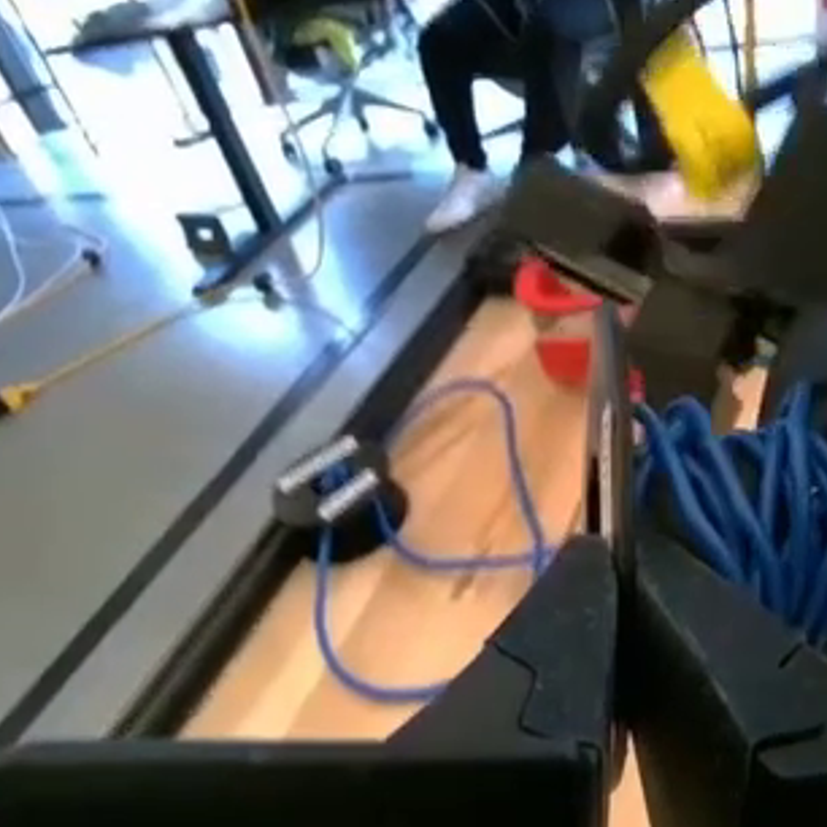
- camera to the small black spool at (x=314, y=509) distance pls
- about 18.5 in
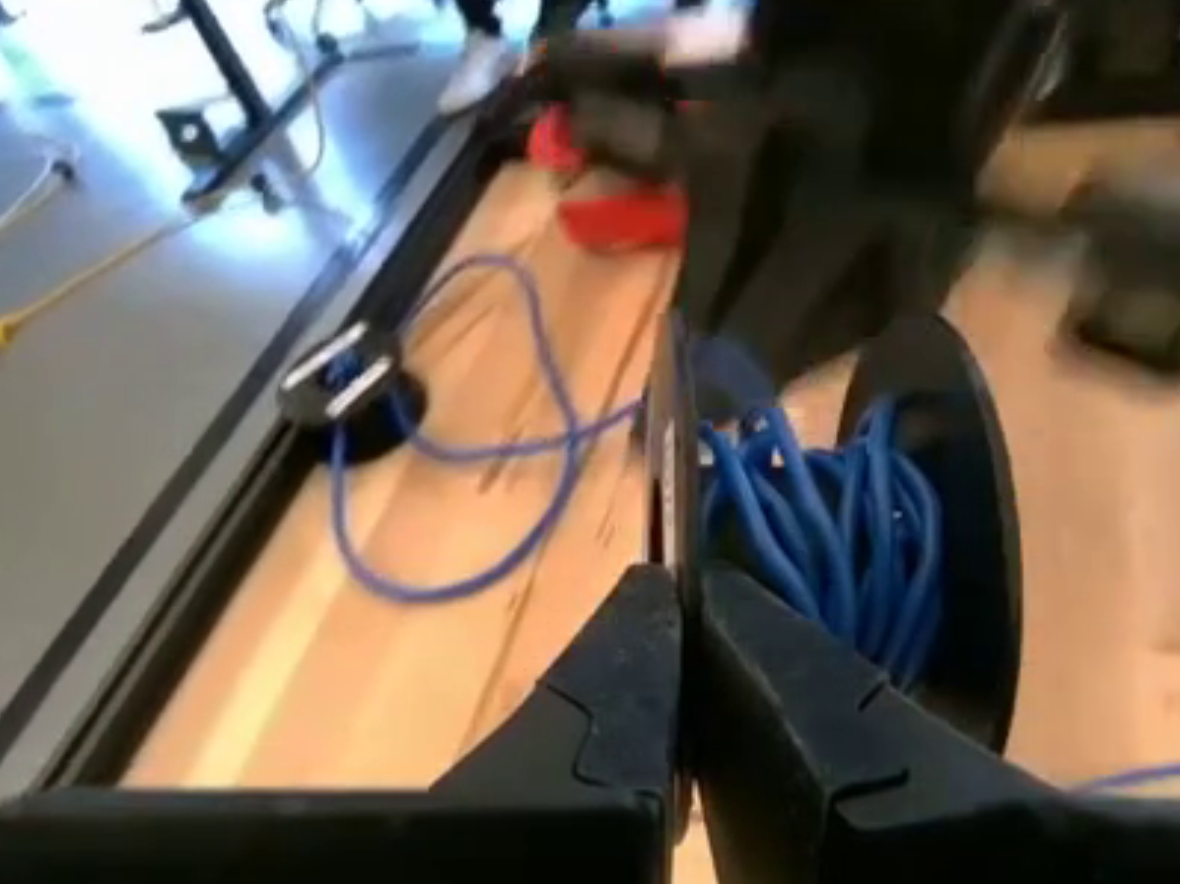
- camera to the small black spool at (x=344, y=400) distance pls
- about 18.3 in
